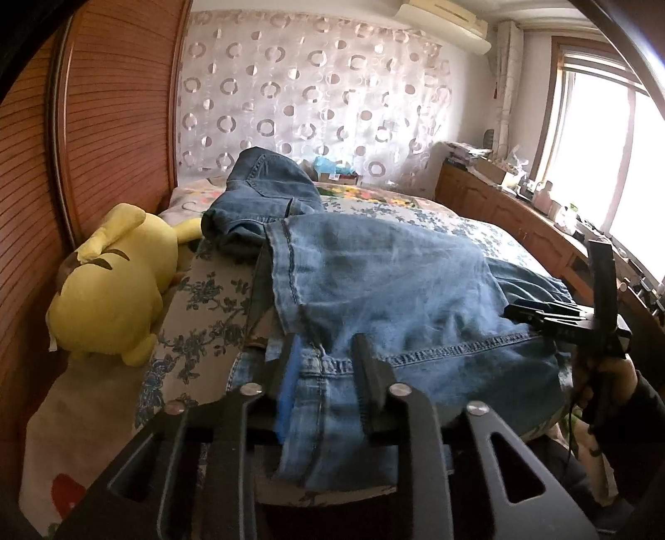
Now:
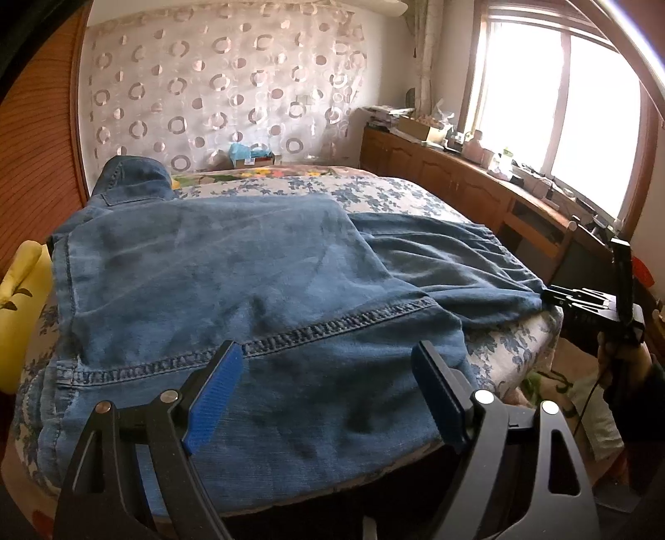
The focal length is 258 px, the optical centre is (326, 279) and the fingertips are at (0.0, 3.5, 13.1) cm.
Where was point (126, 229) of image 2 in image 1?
[348, 233]
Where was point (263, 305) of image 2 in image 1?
[462, 320]
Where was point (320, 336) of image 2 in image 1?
[499, 345]
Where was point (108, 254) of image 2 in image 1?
[328, 252]
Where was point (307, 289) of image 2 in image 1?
[481, 313]
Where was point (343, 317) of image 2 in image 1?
[508, 334]
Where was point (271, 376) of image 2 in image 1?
[476, 368]
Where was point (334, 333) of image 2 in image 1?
[506, 344]
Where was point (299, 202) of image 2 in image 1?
[461, 244]
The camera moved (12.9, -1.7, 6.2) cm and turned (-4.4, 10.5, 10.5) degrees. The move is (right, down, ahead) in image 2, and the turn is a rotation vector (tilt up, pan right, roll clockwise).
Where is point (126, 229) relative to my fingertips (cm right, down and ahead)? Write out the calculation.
Match in image 1: (348, 233)
Lens distortion: too large to triangulate
Depth: about 15.7 cm
Right of the camera: about -16.0 cm
Down from the camera: about -4.0 cm
Offset = (right, down, depth) - fingertips = (-16.0, -4.0, 15.7) - (0.0, 3.5, 13.1) = (-16.0, -7.5, 2.6) cm
Between the fingers? no
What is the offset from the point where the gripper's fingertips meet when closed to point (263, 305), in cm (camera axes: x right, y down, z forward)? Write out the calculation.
Match in image 1: (462, 320)
Lens distortion: too large to triangulate
Depth: about 17.1 cm
Right of the camera = (x - centre x) * depth / focal length = (263 - 326) * 17.1 / 258 = -4.2 cm
Down from the camera = (y - centre y) * depth / focal length = (305 - 279) * 17.1 / 258 = 1.7 cm
Offset = (right, down, depth) - fingertips = (-4.2, 1.7, 17.1) - (0.0, 3.5, 13.1) = (-4.2, -1.8, 4.0) cm
Between the fingers? no
